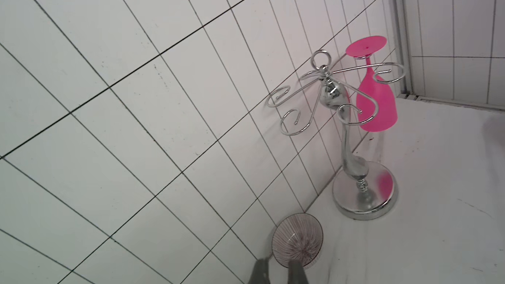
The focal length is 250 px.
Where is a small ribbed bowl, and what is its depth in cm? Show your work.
Location: (298, 236)
Edge pixels: (272, 239), (322, 240)
Size in the image = sqrt((322 - 272)**2 + (240 - 239)**2) = 50 px
Actual size ~ 10.6 cm
Distance = focal length * actual size / size in the image = 250 * 10.6 / 50 = 53.0 cm
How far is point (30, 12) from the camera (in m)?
0.265
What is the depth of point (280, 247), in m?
0.528
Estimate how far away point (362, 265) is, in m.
0.467
